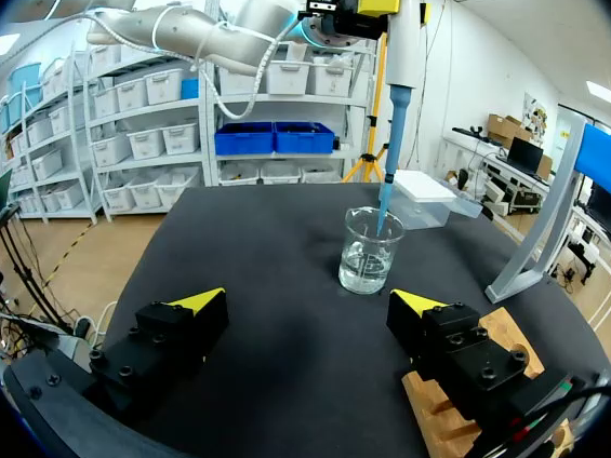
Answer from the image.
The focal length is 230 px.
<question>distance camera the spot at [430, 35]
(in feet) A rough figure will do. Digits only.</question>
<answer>5</answer>
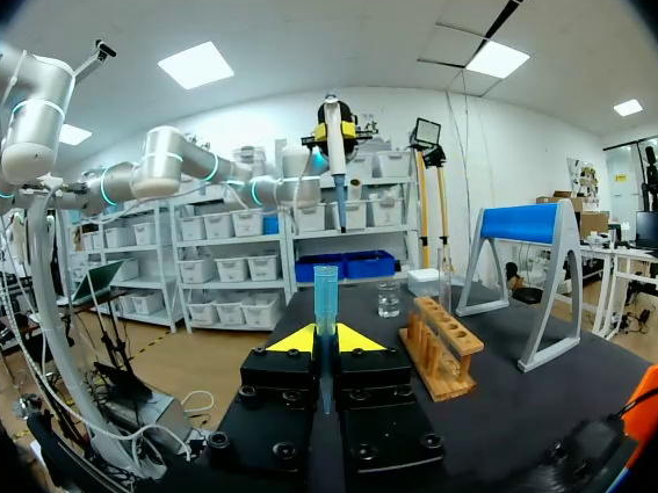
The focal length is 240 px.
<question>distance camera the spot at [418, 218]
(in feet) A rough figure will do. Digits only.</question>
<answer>7</answer>
